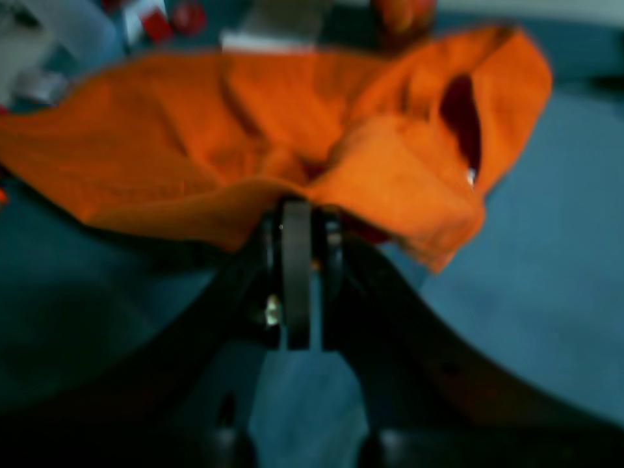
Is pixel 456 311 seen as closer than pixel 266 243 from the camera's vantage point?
No

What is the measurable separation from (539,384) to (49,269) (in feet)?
1.517

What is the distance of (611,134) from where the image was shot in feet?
0.900

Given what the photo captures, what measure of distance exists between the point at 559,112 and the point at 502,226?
4.39 inches

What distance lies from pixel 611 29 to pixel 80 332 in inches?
21.89

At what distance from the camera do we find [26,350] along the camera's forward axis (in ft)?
1.162

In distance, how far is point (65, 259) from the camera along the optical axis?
381mm

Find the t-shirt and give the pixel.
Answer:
(186, 143)

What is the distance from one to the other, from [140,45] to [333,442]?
0.533 meters

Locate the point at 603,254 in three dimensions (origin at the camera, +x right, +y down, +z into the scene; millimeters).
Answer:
(204, 14, 248)

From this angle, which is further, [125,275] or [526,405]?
[125,275]

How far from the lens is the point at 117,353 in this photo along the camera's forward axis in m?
0.324

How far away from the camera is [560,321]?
24.1cm

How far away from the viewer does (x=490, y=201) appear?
28.0 centimetres

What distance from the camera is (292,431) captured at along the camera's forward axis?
0.854 ft

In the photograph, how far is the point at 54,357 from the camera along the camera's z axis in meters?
0.342

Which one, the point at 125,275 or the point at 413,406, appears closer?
the point at 413,406

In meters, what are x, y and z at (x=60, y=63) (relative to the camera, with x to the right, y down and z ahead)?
(-0.375, -0.255, 0.525)
